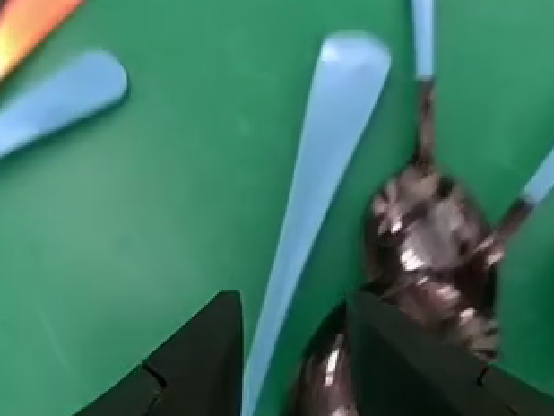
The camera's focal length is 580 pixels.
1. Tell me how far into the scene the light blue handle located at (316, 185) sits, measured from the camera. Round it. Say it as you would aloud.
Fifteen centimetres.
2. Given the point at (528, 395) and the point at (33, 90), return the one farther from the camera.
The point at (33, 90).
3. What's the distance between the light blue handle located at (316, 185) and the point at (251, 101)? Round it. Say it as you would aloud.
Three centimetres.
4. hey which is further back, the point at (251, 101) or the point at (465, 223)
The point at (251, 101).
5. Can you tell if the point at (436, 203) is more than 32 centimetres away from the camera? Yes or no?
No.
